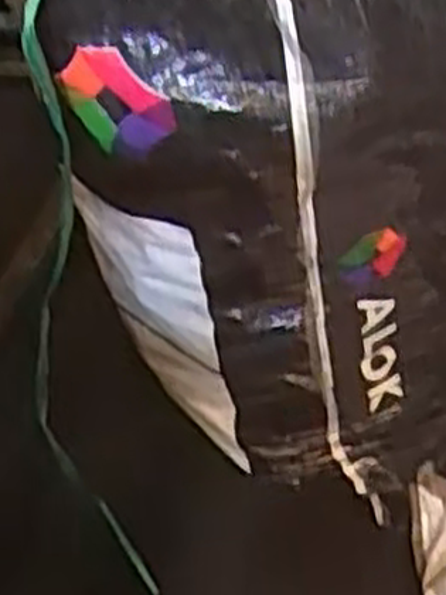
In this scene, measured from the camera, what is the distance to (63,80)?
72.0 cm

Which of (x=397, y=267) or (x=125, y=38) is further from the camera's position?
(x=397, y=267)

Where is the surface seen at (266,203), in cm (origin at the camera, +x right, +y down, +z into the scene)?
(3.2, -6.8, 76.2)

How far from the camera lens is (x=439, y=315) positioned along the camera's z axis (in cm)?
90.9

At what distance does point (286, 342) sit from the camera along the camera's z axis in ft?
2.807

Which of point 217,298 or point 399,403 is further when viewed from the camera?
point 399,403

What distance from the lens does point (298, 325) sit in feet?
2.782

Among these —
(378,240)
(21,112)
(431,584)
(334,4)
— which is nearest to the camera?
(334,4)

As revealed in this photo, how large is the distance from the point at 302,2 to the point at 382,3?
0.052 m

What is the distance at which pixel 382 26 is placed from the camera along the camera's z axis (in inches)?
25.63

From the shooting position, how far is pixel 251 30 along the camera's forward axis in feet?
2.158

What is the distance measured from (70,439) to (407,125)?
0.456 meters

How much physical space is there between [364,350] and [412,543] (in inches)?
7.17

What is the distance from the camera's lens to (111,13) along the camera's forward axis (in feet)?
2.324

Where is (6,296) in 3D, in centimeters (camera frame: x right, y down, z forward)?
(-24.5, -0.2, 122.6)

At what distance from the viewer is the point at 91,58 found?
0.687 m

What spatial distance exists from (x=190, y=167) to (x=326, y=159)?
96 millimetres

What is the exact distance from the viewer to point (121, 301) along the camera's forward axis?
930 mm

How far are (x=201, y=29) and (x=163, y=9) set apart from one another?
0.103ft

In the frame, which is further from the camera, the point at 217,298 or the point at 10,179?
the point at 10,179

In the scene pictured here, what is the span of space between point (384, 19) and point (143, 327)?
1.287ft

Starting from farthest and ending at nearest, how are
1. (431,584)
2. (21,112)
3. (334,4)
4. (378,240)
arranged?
(21,112) → (431,584) → (378,240) → (334,4)

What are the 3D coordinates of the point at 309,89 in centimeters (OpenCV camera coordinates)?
(5.6, -13.5, 68.2)
